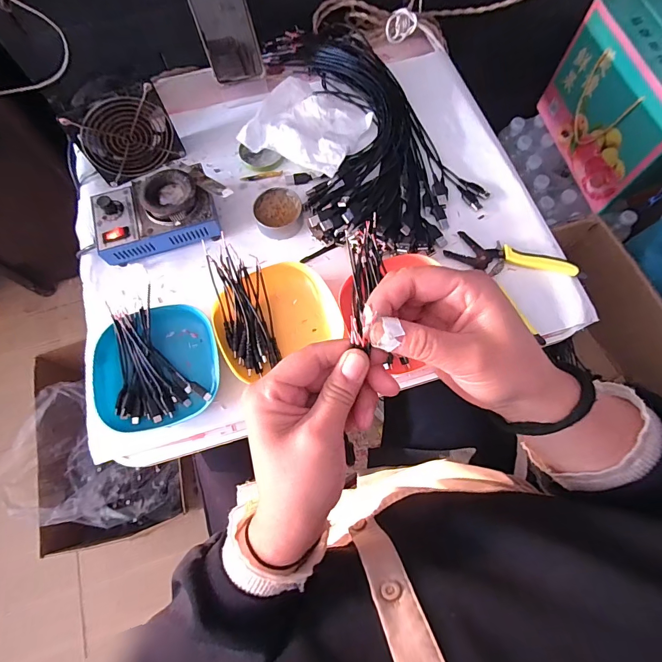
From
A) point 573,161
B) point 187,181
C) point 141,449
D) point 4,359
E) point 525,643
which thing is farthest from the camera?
point 4,359

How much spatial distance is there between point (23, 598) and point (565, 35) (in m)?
1.69

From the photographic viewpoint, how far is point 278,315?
47.7 cm

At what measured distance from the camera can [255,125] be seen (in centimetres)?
54.8

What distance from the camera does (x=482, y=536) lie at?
24.2 centimetres

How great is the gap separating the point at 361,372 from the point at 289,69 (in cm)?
59.2

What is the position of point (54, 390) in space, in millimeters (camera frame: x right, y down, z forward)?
(-450, 96, 627)

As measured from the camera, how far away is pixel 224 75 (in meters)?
0.58

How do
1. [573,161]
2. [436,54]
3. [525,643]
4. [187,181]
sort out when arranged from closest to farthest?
[525,643]
[187,181]
[436,54]
[573,161]

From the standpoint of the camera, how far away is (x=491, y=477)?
362 mm

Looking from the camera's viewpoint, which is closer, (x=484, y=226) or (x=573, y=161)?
(x=484, y=226)

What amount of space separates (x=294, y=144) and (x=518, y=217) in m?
0.32

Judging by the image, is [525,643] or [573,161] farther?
[573,161]

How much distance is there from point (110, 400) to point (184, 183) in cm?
27.5

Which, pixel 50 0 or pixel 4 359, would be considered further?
pixel 4 359

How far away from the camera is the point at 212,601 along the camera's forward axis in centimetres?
23.5

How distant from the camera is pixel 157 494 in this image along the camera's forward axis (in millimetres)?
723

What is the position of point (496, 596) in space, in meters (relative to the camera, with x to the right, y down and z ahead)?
(0.090, 0.144, 0.208)

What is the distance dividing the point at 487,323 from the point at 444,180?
0.38 meters

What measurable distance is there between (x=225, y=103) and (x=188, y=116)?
0.06 meters

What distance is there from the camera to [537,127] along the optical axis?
93.0 centimetres

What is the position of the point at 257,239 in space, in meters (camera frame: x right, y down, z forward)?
(-0.099, -0.122, 0.518)

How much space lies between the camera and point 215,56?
0.57 meters
